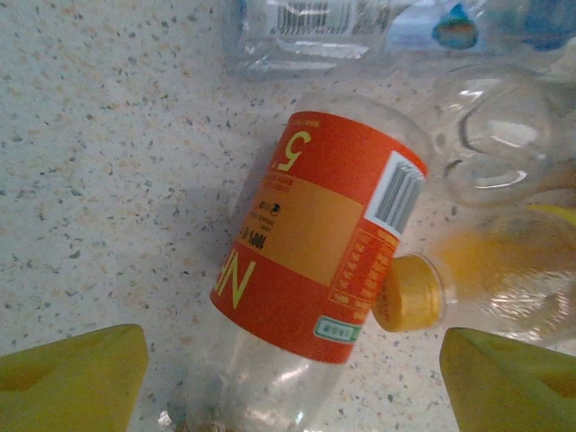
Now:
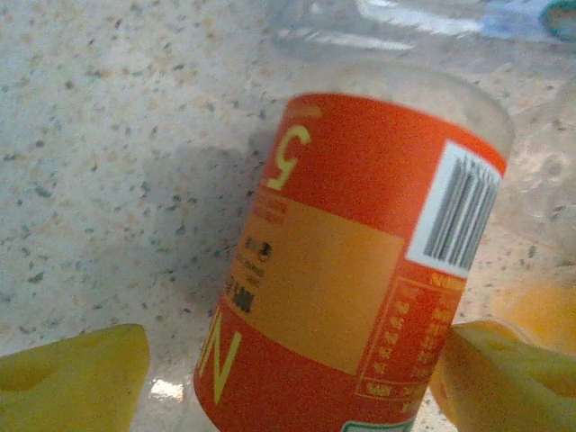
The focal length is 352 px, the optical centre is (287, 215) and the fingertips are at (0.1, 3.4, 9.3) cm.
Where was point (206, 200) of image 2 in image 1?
[193, 189]
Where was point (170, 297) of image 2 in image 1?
[172, 263]
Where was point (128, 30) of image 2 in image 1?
[127, 75]
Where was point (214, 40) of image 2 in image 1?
[188, 76]
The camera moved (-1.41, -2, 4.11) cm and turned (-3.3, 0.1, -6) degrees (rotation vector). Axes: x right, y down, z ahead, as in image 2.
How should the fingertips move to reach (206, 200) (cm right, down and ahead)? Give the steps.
In image 1: (193, 189)
Lens distortion: small
Corrected for the turn = (193, 189) rotated by (3.3, -0.1, 6) degrees = (196, 159)
Shift in y = 159 - 200 = -41 px
Pixels from centre = 159 - 215 = -56 px
Depth = (focal length × move down - pixels from centre × move ahead) / shift = (352 × (-2) - (-56) × 4.11) / (-41) = (-704 - (-230.16)) / (-41) = -473.84 / (-41) = 11.6 cm
Right of the camera = (x - centre x) × depth / focal length = (206 - 287) × 11.6 / 352 = -2.7 cm
Down from the camera = (y - centre y) × depth / focal length = (200 - 215) × 11.6 / 352 = -0.5 cm
Offset = (right, down, depth) - fingertips = (-2.7, -0.5, 11.6) - (0.1, 3.4, 9.3) = (-2.8, -3.9, 2.3) cm
If I closed now, would that point be between the fingertips? no
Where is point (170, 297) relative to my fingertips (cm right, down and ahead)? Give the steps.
In image 1: (172, 263)
Lens distortion: small
Corrected for the turn = (172, 263) rotated by (3.3, -0.1, 6) degrees = (169, 230)
Shift in y = 230 - 297 = -67 px
Pixels from centre = 230 - 215 = 15 px
Depth = (focal length × move down - pixels from centre × move ahead) / shift = (352 × (-2) - 15 × 4.11) / (-67) = (-704 - 61.65) / (-67) = -765.65 / (-67) = 11.4 cm
Right of the camera = (x - centre x) × depth / focal length = (170 - 287) × 11.4 / 352 = -3.8 cm
Down from the camera = (y - centre y) × depth / focal length = (297 - 215) × 11.4 / 352 = 2.7 cm
Offset = (right, down, depth) - fingertips = (-3.8, 2.7, 11.4) - (0.1, 3.4, 9.3) = (-3.9, -0.7, 2.1) cm
If I closed now, would that point be between the fingertips? no
